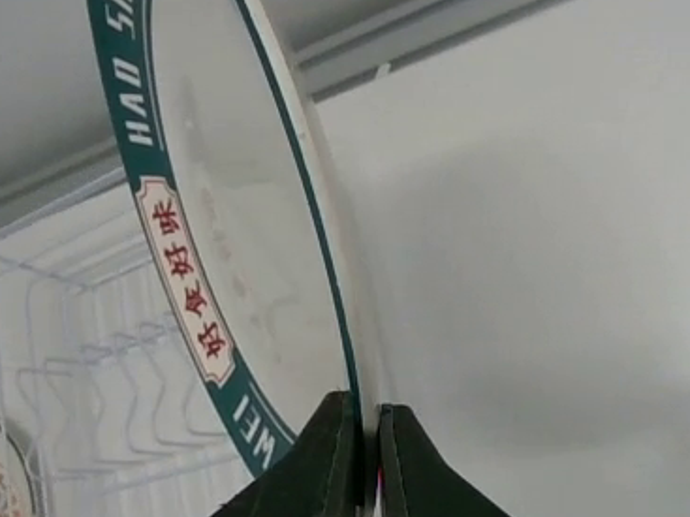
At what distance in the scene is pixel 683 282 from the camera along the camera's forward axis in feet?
1.362

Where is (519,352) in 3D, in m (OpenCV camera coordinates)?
(0.109, 0.059, 0.454)

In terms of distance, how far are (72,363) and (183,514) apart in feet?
0.573

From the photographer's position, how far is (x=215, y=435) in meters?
0.556

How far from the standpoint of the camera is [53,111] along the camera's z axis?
638 millimetres

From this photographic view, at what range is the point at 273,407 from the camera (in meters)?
0.222

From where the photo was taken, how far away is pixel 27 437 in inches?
25.81

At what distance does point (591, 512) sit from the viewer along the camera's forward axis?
41.5 centimetres

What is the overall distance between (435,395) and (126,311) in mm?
287

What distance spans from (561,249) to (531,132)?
0.263 ft

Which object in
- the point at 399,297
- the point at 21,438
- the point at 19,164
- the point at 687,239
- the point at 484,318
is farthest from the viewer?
the point at 19,164

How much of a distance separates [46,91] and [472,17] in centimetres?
34.0

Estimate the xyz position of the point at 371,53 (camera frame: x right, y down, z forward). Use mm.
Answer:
(20, -150, 554)

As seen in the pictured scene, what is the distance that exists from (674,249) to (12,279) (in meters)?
0.576

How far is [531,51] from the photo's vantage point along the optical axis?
48.9 cm

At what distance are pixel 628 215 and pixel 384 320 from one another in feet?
0.564

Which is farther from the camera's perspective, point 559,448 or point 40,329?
point 40,329

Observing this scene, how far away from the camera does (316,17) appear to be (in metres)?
0.572

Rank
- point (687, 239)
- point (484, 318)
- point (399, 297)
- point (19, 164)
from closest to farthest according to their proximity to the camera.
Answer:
point (687, 239), point (484, 318), point (399, 297), point (19, 164)

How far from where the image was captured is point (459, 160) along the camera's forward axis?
500 mm

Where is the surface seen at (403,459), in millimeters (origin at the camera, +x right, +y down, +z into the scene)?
(9, 30, 108)

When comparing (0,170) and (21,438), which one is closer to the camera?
(21,438)

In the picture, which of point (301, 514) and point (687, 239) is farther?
point (687, 239)
